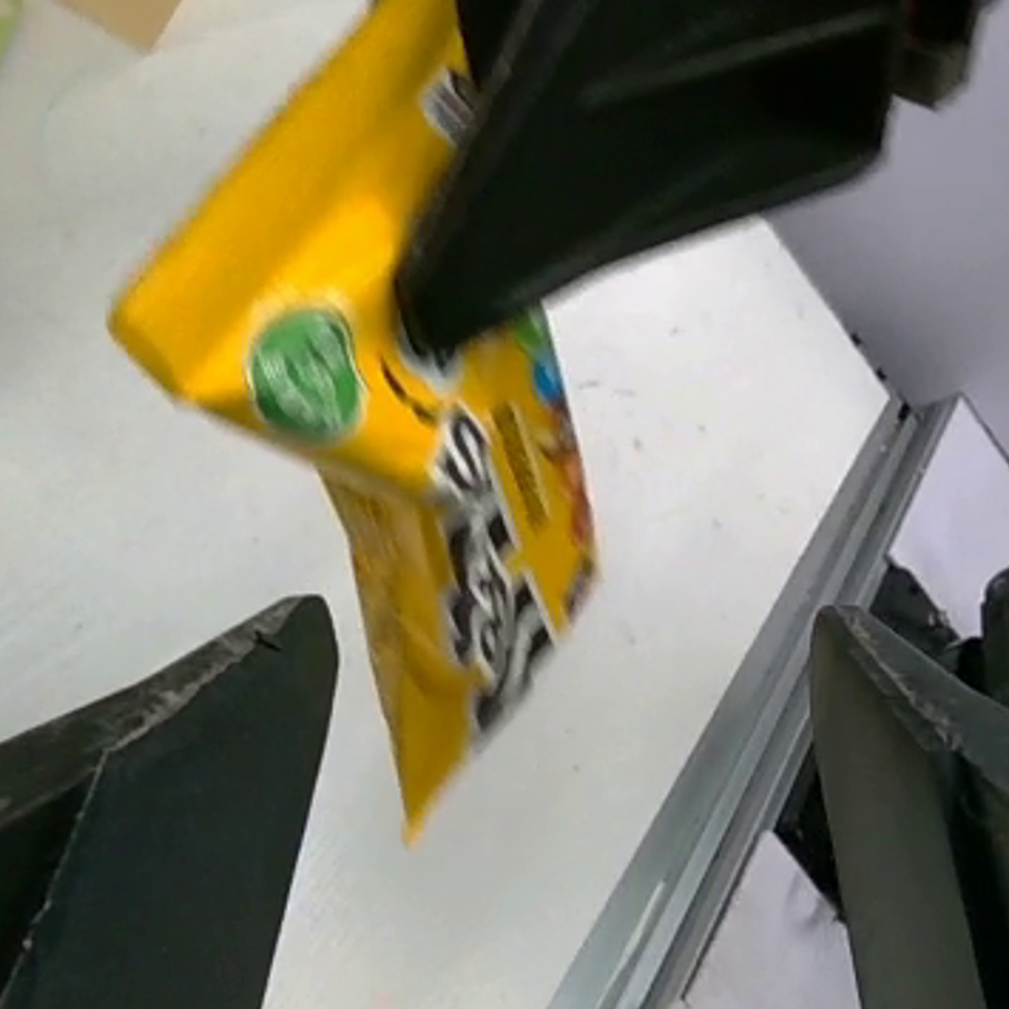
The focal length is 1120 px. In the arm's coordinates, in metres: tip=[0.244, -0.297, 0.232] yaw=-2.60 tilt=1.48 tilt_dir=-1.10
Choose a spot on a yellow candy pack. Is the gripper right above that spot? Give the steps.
Yellow candy pack: pixel (260, 314)
Going straight down, the gripper lands at: (26, 901)
Gap right in the picture ≈ -0.053 m (as if seen from straight overhead; perspective puts the point's pixel right of the landing spot)
Gap up in the picture ≈ 0.018 m
Picture right, in the arm's axes = (cos(yaw), sin(yaw)) = (cos(-2.60), sin(-2.60)) = (-0.857, -0.516)
Picture up, in the arm's axes = (-sin(yaw), cos(yaw)) = (0.516, -0.857)
Move = gap right * picture right + gap up * picture up = -0.053 * (-0.857, -0.516) + 0.018 * (0.516, -0.857) = (0.055, 0.012) m
Goal = tip + move = (0.244, -0.297) + (0.055, 0.012) = (0.299, -0.285) m
Length of the move = sqrt(0.055^2 + 0.012^2) = 0.056 m
Lined up (within 0.02 m)? 0.056 >= 0.02, so no
